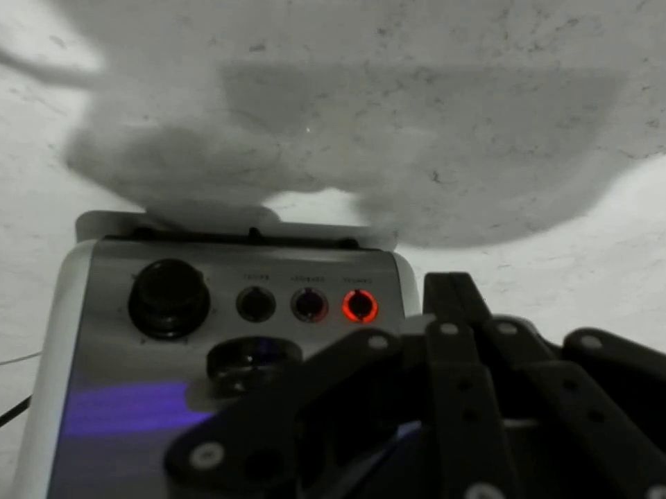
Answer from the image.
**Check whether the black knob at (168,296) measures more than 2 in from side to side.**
no

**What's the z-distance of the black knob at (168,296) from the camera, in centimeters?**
Roughly 18.8 cm from the viewpoint.

